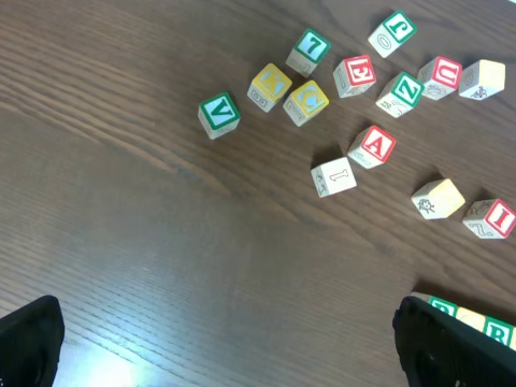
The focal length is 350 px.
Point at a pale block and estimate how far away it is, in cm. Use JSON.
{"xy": [483, 82], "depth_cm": 37.0}
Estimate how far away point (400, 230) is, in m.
0.369
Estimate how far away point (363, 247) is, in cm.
36.1
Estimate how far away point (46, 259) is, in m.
0.325
